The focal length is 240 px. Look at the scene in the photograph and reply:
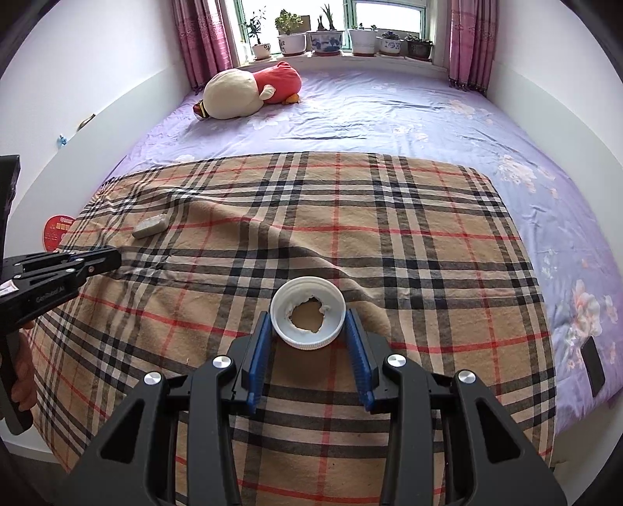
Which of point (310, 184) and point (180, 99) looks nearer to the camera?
point (310, 184)

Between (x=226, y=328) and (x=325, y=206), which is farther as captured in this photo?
(x=325, y=206)

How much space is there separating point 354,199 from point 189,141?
0.996 meters

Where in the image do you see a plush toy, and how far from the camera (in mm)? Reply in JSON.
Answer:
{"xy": [249, 91], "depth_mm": 877}

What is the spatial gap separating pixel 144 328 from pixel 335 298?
0.437 ft

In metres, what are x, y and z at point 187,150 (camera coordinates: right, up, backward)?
(-0.491, 0.423, -0.796)

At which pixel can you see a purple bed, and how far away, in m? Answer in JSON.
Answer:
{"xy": [389, 113], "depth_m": 0.875}

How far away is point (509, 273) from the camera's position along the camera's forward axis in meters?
0.133

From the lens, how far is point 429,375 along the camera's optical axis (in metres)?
0.068

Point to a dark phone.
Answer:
(592, 366)

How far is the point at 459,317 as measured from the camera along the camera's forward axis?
121 millimetres

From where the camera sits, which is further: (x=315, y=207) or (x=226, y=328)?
(x=315, y=207)

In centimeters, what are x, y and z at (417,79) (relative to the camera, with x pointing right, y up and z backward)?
(71.7, 117.9, -115.8)

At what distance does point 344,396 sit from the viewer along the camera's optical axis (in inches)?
4.12

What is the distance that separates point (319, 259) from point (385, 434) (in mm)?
110

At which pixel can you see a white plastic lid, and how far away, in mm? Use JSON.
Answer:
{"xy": [308, 317], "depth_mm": 131}

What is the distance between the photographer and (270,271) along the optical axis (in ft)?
0.503

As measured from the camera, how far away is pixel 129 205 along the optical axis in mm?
229

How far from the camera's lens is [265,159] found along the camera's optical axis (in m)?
0.243

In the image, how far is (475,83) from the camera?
1.024 metres
